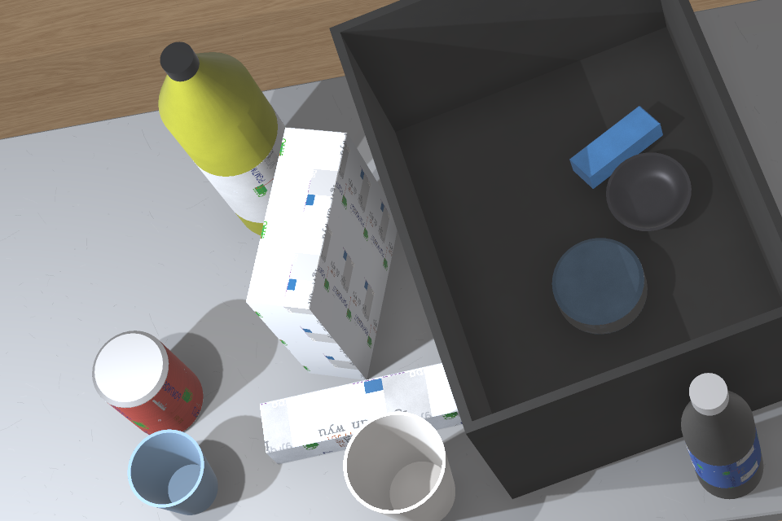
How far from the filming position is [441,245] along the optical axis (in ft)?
6.264

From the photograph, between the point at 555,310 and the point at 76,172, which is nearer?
the point at 555,310

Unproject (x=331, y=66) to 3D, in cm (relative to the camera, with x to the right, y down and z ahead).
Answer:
(-9.0, -29.7, 304.8)

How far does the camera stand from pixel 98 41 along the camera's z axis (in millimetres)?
3160

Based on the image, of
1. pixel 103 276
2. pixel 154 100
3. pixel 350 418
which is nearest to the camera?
pixel 350 418

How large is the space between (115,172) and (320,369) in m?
0.324

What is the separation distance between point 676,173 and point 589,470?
0.961ft

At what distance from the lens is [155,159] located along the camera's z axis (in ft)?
6.620

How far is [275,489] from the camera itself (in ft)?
6.113

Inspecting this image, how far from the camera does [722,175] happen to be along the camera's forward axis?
186.9 centimetres

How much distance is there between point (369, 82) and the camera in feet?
6.107

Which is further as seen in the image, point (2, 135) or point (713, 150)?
point (2, 135)

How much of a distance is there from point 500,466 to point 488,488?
111 mm

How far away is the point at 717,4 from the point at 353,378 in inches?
50.05

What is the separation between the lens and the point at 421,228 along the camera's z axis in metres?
1.839

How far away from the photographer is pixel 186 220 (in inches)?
78.17

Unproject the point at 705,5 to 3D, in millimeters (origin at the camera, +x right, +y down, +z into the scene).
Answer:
(464, -377, 2940)
